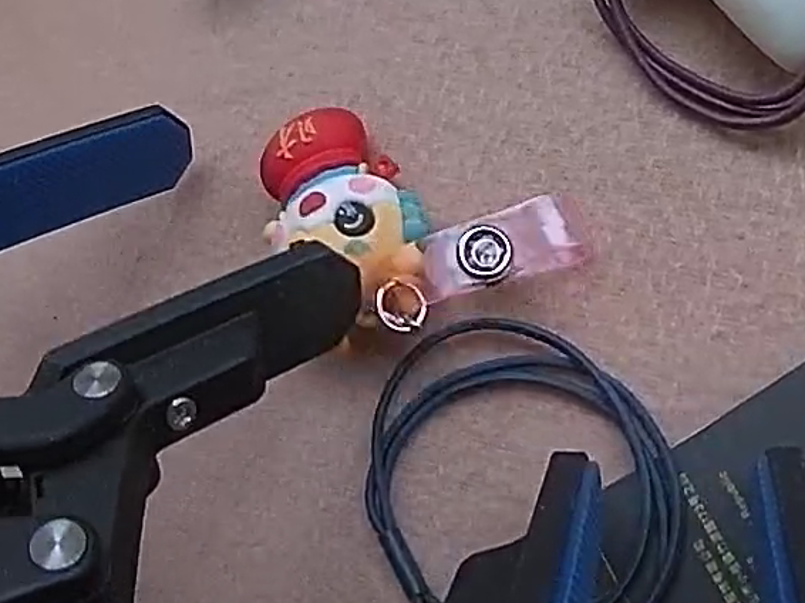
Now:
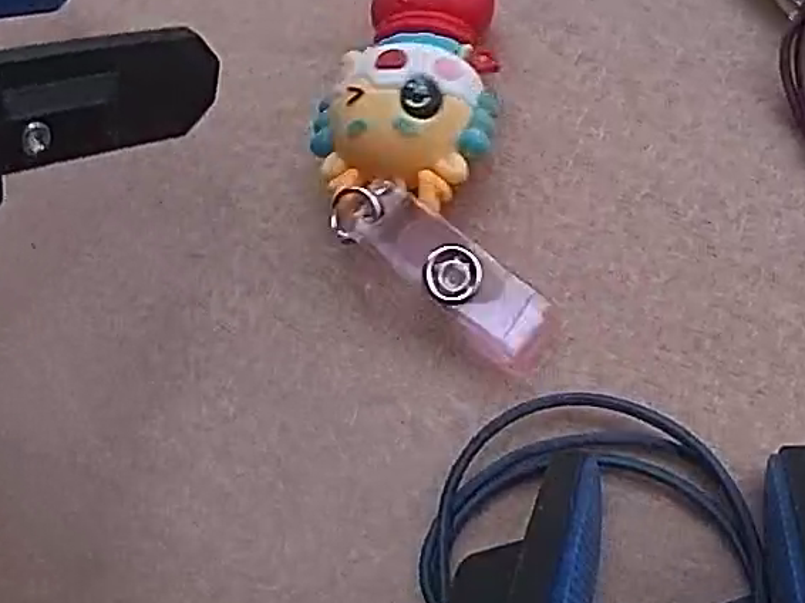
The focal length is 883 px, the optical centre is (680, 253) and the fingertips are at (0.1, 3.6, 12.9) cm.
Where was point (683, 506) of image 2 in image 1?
[576, 406]
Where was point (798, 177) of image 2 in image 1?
[630, 90]
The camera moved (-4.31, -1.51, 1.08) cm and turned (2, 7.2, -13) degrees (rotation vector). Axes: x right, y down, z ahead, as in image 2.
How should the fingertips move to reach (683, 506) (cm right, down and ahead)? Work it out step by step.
In image 1: (576, 406)
Lens distortion: small
With the camera's turn undone = (576, 406) rotated by (-2, -7.2, 13) degrees = (424, 401)
Shift in x = 424 - 683 = -259 px
Pixels from centre = 424 - 680 = -256 px
Depth = (focal length · move right - pixels from centre · move ahead) / shift = (883 · (-4.31) - (-256) · 1.08) / (-259) = (-3805.73 - (-276.48)) / (-259) = -3529.25 / (-259) = 13.6 cm
Right of the camera = (x - centre x) · depth / focal length = (683 - 680) · 13.6 / 883 = 0.0 cm
Down from the camera = (y - centre y) · depth / focal length = (506 - 253) · 13.6 / 883 = 3.9 cm
From the fingertips = (right, down, depth) - fingertips = (0.0, 3.9, 13.6) - (0.1, 3.6, 12.9) = (-0.1, 0.3, 0.7) cm
Between the fingers? maybe
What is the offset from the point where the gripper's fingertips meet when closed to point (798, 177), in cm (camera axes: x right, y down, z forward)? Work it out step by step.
In image 1: (630, 90)
Lens distortion: small
With the camera's turn undone = (630, 90) rotated by (-2, -7.2, 13) degrees = (554, 100)
Shift in x = 554 - 798 = -244 px
Pixels from centre = 554 - 680 = -126 px
Depth = (focal length · move right - pixels from centre · move ahead) / shift = (883 · (-4.31) - (-126) · 1.08) / (-244) = (-3805.73 - (-136.08)) / (-244) = -3669.65 / (-244) = 15.0 cm
Right of the camera = (x - centre x) · depth / focal length = (798 - 680) · 15.0 / 883 = 2.0 cm
Down from the camera = (y - centre y) · depth / focal length = (177 - 253) · 15.0 / 883 = -1.3 cm
From the fingertips = (right, down, depth) - fingertips = (2.0, -1.3, 15.0) - (0.1, 3.6, 12.9) = (1.9, -4.9, 2.1) cm
Between the fingers? no
